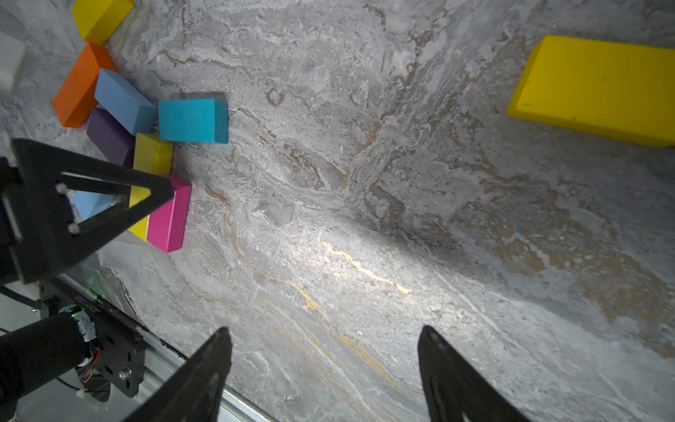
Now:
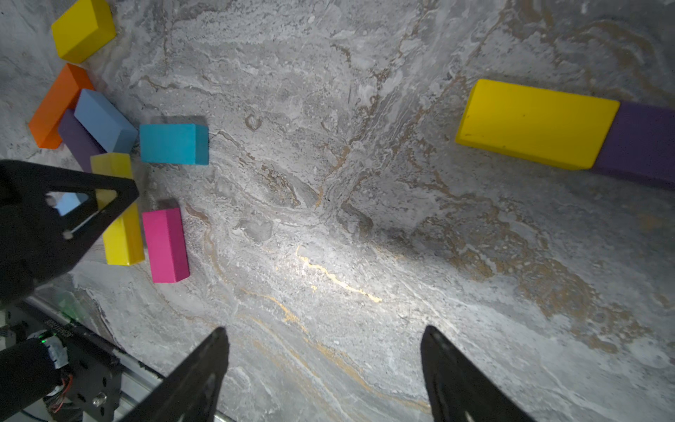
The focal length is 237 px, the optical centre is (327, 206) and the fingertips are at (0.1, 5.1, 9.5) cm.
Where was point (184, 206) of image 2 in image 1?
[203, 187]
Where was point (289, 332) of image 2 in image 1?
[310, 320]
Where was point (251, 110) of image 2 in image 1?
[273, 84]
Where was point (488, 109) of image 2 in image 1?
[556, 72]
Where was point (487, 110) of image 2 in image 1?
[554, 74]
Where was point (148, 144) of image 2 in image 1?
[167, 121]
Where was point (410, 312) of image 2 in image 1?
[443, 305]
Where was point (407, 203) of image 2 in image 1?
[446, 185]
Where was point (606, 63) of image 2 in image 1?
out of view
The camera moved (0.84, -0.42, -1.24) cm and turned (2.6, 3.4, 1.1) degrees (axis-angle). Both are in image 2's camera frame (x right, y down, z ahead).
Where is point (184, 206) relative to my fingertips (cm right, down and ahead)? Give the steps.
In image 1: (203, 187)
Lens distortion: small
With the camera's turn undone = (203, 187) rotated by (-2.6, -3.4, -1.1) degrees = (185, 200)
Disparity in y = 200 - 206 = -6 px, too small to triangulate
Estimated depth ≈ 21.1 cm
Right of the camera = (x - centre x) * depth / focal length = (184 - 327) * 21.1 / 237 = -12.7 cm
Down from the camera = (y - centre y) * depth / focal length = (206 - 206) * 21.1 / 237 = 0.0 cm
Offset = (right, down, depth) - fingertips = (-12.7, 0.0, 21.1) - (0.1, 5.1, 9.5) = (-12.8, -5.1, 11.6) cm
Between the fingers? no
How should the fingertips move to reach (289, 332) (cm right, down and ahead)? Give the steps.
In image 1: (310, 320)
Lens distortion: small
With the camera's turn undone = (310, 320) rotated by (-2.6, -3.4, -1.1) degrees = (298, 335)
Disparity in x = 298 - 289 = 9 px, too small to triangulate
Estimated depth ≈ 18.9 cm
Right of the camera ≈ -3.0 cm
Down from the camera ≈ 9.4 cm
Offset = (right, down, depth) - fingertips = (-3.0, 9.4, 18.9) - (0.1, 5.1, 9.5) = (-3.1, 4.3, 9.4) cm
Between the fingers? no
